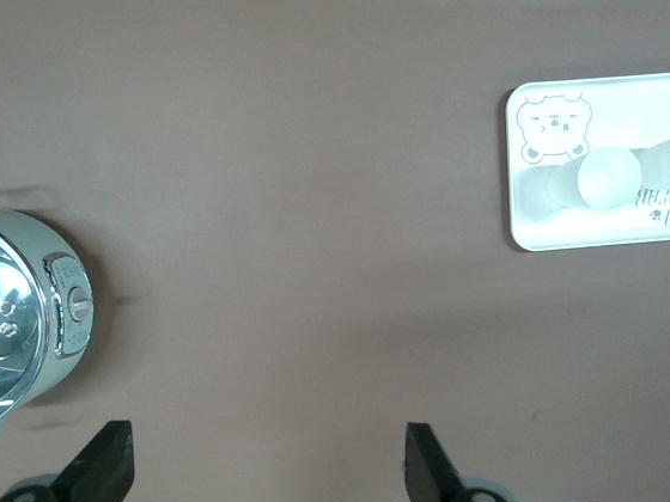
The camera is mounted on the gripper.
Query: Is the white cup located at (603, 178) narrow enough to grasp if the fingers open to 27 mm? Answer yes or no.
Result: no
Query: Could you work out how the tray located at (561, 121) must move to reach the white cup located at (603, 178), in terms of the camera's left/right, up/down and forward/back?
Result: right: 4 mm, down: 93 mm and back: 79 mm
